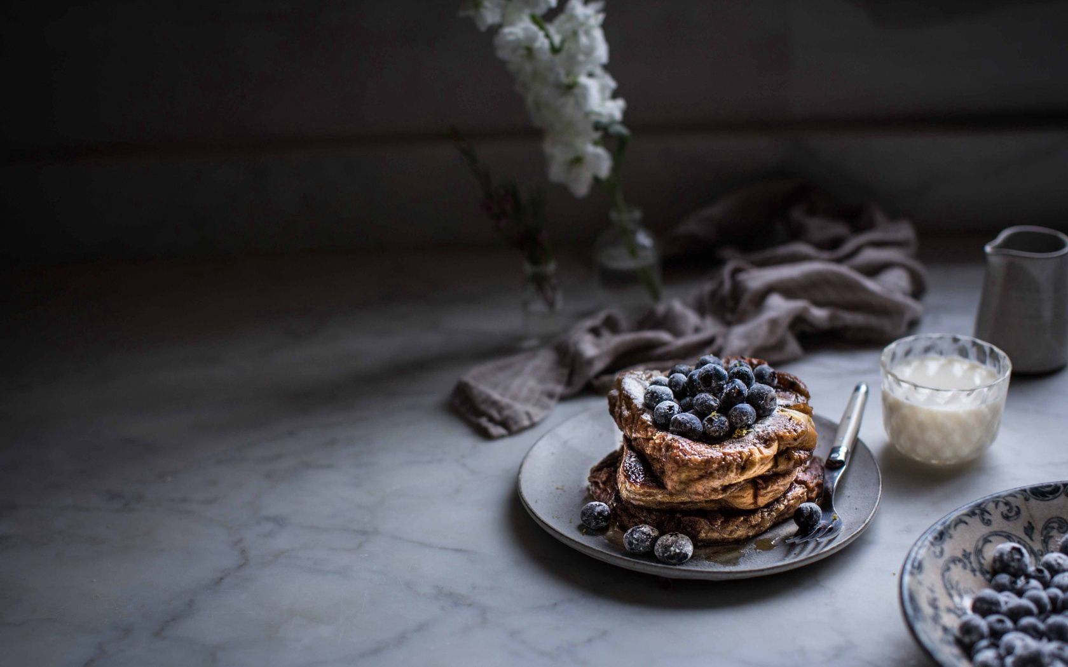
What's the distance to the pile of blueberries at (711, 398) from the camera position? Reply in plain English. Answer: That's 927 millimetres.
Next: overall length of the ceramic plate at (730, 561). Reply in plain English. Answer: 220 millimetres or so.
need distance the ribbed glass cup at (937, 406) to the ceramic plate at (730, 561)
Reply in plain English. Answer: Roughly 199 millimetres.
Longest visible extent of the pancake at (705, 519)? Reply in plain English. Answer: I'd say 136 millimetres.
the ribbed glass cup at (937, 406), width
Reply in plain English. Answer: Maybe 87 millimetres.
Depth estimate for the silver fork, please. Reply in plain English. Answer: Close to 953 millimetres.
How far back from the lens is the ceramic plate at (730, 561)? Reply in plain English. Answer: 887 millimetres.
